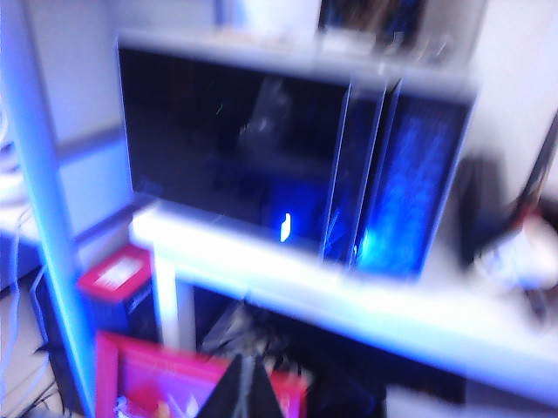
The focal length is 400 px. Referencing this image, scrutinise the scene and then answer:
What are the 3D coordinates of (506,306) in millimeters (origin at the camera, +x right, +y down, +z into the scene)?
(288, 128, 515)

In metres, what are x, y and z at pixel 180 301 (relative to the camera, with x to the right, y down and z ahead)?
(-0.190, 0.172, 0.725)

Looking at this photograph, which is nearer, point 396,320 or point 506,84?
point 396,320

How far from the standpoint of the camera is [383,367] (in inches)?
31.52

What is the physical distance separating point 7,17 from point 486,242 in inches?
27.93

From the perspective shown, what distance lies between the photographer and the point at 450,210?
0.757 metres

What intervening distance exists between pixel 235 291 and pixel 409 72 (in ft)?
1.332

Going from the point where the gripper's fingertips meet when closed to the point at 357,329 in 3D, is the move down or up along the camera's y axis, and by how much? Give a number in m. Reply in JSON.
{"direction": "down", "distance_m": 0.135}

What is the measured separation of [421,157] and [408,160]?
0.014 metres

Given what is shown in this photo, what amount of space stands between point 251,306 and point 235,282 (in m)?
0.434

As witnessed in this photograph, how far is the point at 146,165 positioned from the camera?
1.945ft

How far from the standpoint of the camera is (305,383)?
83.8cm

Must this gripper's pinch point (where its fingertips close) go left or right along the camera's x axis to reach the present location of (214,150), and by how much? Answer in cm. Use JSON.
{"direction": "left", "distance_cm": 8.5}

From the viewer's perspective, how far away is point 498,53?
73.6 cm

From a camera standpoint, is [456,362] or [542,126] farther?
[542,126]

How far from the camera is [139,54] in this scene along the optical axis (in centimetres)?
51.6

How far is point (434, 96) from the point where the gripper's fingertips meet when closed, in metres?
0.378

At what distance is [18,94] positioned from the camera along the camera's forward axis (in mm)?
555

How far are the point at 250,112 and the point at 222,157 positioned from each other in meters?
0.078

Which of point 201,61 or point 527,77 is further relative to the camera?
point 527,77

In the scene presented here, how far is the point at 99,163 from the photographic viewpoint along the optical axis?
0.735 m

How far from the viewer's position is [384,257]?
50.5 centimetres

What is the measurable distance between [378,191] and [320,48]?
0.943 feet

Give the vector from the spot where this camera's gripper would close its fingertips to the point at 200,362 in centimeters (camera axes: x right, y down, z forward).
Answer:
(-12.9, 22.1, 56.7)

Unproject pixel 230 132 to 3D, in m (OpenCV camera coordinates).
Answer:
(-0.069, -0.097, 0.511)
